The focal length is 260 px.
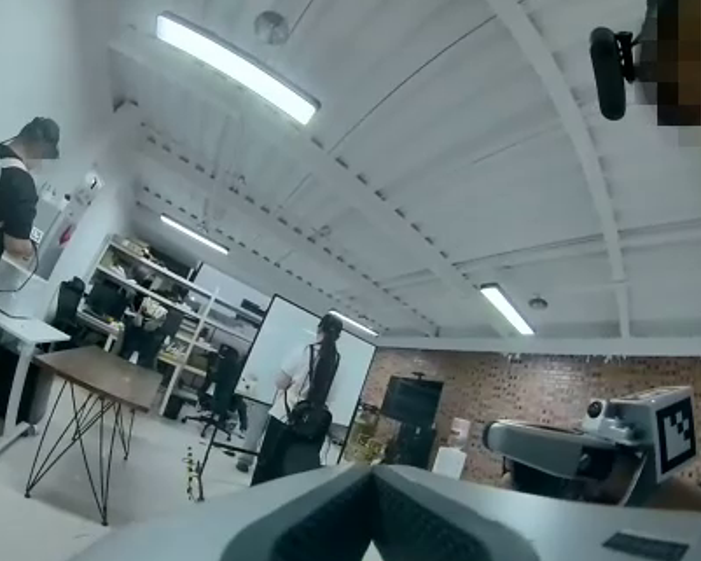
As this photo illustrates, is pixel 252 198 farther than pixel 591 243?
Yes

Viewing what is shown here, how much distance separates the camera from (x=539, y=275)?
115.28 inches

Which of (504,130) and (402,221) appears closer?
(504,130)

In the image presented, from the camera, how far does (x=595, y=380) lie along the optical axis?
2689 mm

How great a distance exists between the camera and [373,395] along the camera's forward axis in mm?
5930

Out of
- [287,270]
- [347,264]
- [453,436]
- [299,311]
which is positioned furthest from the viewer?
[287,270]

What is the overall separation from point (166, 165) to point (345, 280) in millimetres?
3388

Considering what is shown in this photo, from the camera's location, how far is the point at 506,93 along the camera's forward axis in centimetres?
148.0

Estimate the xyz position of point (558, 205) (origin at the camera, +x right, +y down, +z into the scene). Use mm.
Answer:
(1876, -762, 2007)

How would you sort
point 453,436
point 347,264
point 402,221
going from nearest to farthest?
point 402,221
point 453,436
point 347,264

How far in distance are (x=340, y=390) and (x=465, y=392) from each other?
2.802 metres

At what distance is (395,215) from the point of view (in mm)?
3008

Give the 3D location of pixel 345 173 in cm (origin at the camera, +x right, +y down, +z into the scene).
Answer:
(-6.4, -110.8, 271.2)

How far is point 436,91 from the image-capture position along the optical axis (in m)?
1.701

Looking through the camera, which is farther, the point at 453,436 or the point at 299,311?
the point at 453,436

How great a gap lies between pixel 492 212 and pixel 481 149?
2.452 ft

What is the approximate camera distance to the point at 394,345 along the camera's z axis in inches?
242.10

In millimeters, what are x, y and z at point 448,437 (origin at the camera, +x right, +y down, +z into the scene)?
(1615, 2607, 3708)

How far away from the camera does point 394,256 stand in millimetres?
3908

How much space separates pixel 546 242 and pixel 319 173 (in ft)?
8.138

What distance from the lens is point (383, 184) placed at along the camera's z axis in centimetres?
274.1

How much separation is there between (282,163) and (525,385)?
470.7cm

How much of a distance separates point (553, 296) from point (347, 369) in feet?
9.961
